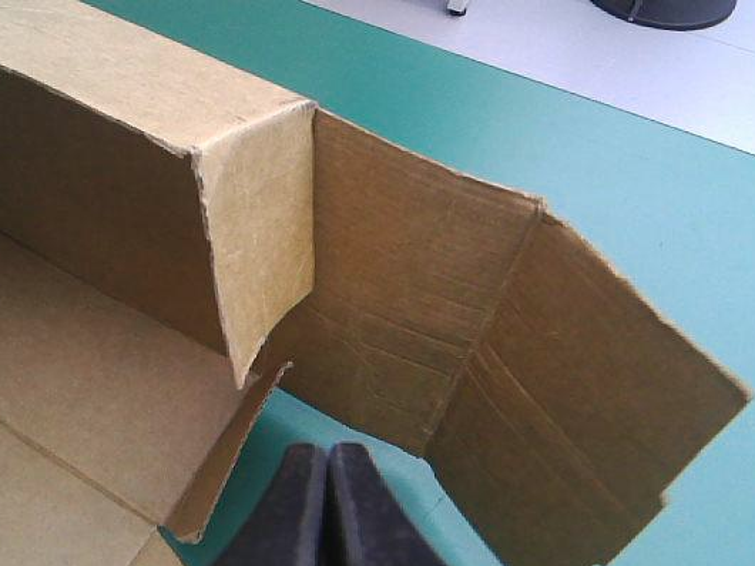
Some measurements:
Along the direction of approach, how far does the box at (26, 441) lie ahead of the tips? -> 0.244 m.
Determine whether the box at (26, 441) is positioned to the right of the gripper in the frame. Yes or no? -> No.
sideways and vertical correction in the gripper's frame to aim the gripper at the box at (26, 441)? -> Left: 0.166 m and down: 0.138 m.
